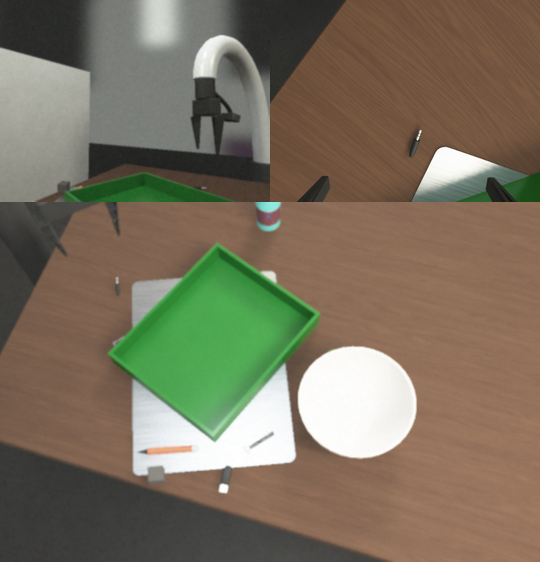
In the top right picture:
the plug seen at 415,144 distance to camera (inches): 8.4
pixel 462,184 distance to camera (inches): 9.4
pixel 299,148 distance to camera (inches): 8.9
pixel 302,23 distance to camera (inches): 31.5
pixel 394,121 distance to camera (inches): 8.4
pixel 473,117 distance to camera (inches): 8.3
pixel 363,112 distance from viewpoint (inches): 8.3
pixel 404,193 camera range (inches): 9.7
